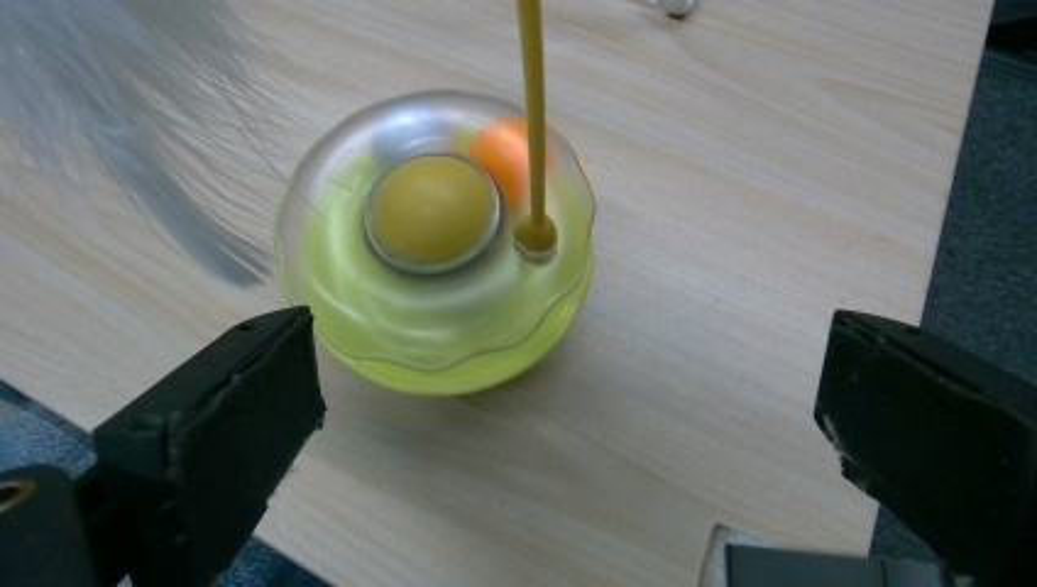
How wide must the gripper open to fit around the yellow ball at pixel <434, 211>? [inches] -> 1.3
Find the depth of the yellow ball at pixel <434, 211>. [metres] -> 0.131
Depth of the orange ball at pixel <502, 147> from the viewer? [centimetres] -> 14.6
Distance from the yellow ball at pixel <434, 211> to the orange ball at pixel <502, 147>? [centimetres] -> 2.9
